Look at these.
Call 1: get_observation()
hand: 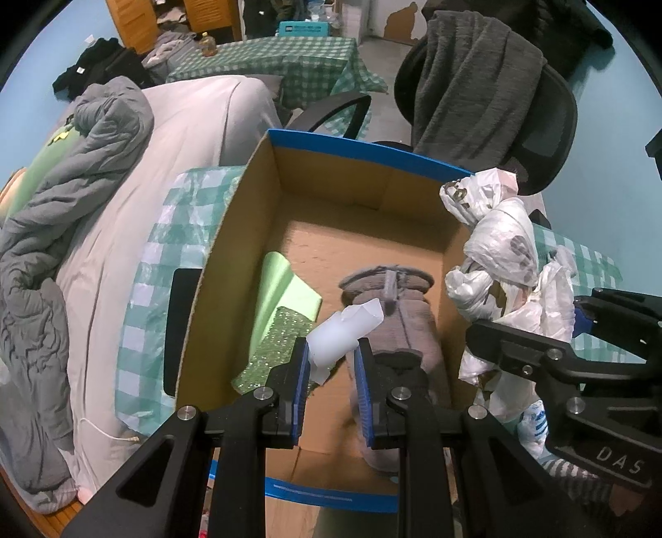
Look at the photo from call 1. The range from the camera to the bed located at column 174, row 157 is 25.6 inches.
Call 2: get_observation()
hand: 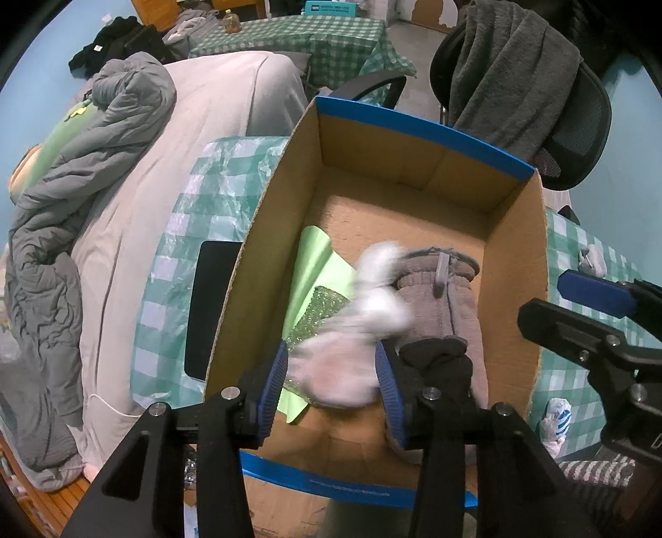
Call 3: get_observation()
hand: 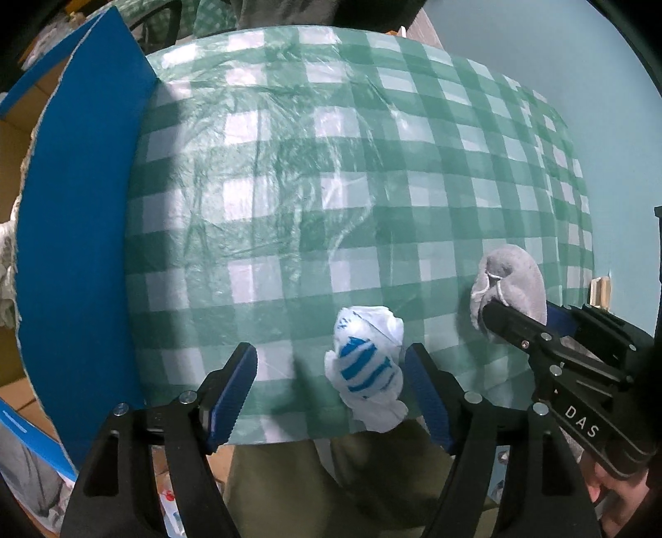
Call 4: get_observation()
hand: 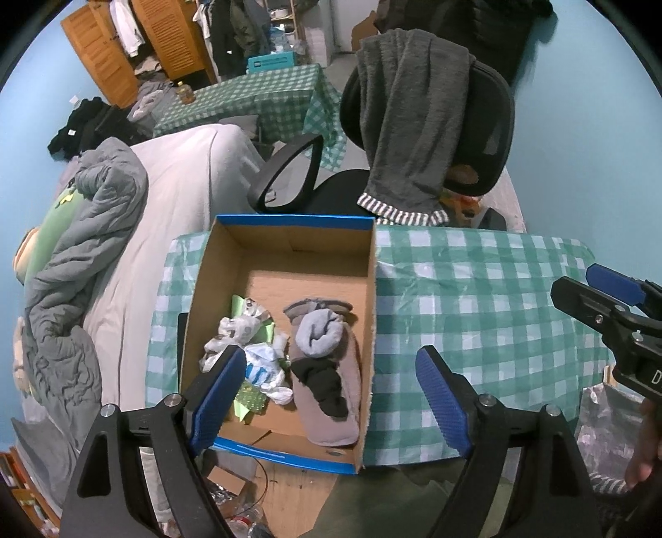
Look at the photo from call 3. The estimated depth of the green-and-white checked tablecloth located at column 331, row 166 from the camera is 7.0 inches.
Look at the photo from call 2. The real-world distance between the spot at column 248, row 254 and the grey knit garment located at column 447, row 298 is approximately 6.9 inches.
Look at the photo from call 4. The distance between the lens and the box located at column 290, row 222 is 13.3 inches.
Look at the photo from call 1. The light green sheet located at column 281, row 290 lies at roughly 11.0 inches from the camera.
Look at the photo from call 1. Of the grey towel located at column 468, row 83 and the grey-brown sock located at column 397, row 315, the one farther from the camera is the grey towel.
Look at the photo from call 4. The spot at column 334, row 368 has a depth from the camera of 12.2 inches.
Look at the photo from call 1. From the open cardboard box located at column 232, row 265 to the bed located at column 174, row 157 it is 28.2 inches.
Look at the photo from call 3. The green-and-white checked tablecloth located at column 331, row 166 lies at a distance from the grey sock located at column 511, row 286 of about 5.9 inches.
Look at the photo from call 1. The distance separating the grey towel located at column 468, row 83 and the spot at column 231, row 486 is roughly 27.1 inches.
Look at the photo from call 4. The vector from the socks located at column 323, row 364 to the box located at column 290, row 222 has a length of 7.6 inches.
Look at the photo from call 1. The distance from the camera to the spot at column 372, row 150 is 8.5 inches.
